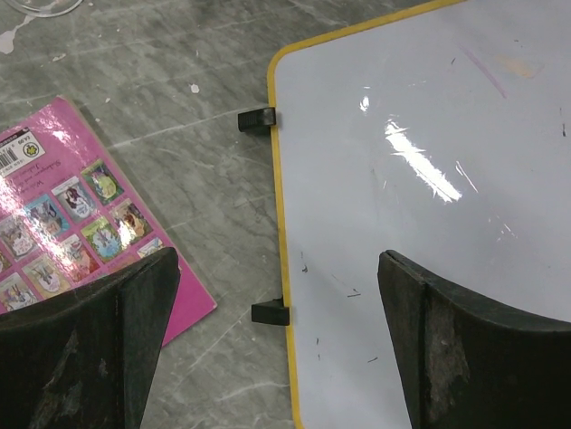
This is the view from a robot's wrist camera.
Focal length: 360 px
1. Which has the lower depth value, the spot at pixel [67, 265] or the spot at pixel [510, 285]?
the spot at pixel [510, 285]
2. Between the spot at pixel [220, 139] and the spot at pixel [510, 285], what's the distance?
23.0 cm
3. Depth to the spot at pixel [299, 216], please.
26.4 cm
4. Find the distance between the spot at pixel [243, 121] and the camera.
26.9 cm
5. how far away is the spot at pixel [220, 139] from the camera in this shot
29.3 cm
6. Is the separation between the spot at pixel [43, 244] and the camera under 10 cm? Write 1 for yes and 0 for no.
0
